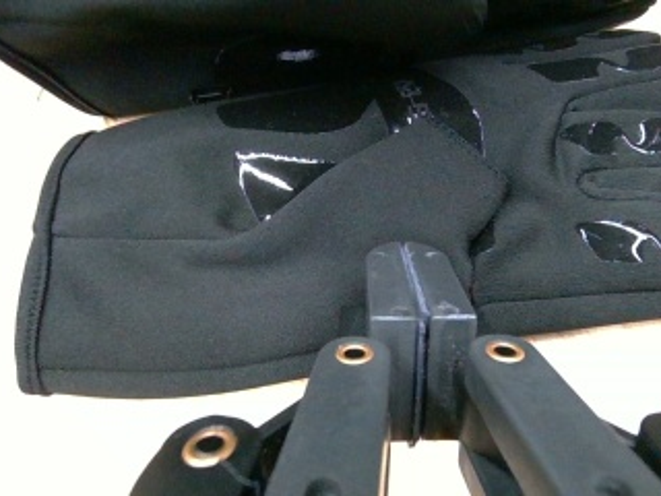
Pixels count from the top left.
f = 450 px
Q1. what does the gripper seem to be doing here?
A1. gripping or folding dark fabric

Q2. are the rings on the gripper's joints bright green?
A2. no, the rings on the joints are a coppery gold colour.

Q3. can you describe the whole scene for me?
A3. a dark fabric item that looks like a glove, with shiny black patches, is lying on a pale surface with part of it folded over. a black two-fingered gripper reaches in from the bottom with its jaws closed together at the fabric. another dark item sits along the top edge.

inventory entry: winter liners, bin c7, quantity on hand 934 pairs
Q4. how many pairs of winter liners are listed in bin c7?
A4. the entry lists 934 pairs of winter liners in bin c7.

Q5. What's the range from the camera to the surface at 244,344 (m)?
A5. 0.110 meters

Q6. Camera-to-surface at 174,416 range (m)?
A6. 0.107 meters

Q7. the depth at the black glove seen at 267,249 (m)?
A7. 0.124 meters

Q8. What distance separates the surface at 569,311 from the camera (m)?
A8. 0.108 meters

